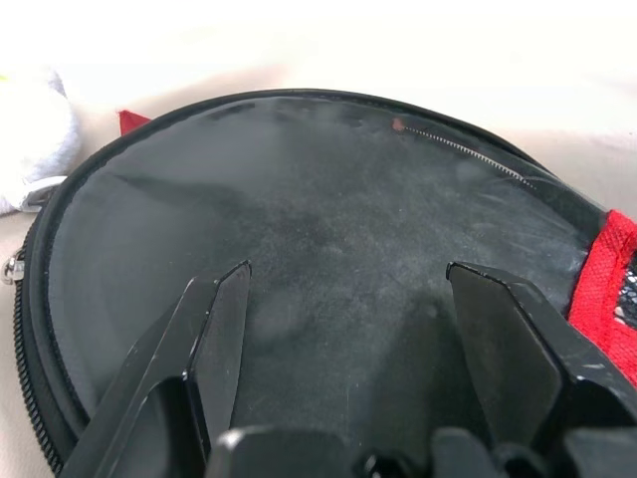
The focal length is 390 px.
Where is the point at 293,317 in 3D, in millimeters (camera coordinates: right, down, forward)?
(-7, 21, 107)

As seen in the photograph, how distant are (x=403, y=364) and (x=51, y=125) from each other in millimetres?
170

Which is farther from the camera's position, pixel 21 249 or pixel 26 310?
pixel 21 249

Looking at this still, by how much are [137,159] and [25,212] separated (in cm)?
4.6

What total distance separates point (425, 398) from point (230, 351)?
0.05 metres

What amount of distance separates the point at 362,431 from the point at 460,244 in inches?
2.80

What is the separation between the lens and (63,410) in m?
0.08

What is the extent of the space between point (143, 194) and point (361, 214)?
0.244 ft

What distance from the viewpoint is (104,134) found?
0.578 ft

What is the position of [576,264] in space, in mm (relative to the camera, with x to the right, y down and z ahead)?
(84, 8, 125)

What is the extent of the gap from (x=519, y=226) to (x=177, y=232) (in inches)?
4.58

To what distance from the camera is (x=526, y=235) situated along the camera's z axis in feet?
0.44

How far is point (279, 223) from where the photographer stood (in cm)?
13.0

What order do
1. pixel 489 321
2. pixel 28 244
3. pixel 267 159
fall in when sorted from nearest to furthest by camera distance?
1. pixel 489 321
2. pixel 28 244
3. pixel 267 159

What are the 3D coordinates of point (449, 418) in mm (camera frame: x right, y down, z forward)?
(31, 42, 91)

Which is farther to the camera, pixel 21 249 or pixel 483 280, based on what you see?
pixel 21 249

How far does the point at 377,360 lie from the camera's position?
10.0cm

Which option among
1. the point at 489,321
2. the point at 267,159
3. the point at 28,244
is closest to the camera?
the point at 489,321

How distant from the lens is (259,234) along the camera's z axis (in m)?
0.13

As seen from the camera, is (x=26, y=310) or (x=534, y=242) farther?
(x=534, y=242)

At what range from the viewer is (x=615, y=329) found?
10.7 centimetres

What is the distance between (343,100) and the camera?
175mm

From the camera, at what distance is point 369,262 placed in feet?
0.40
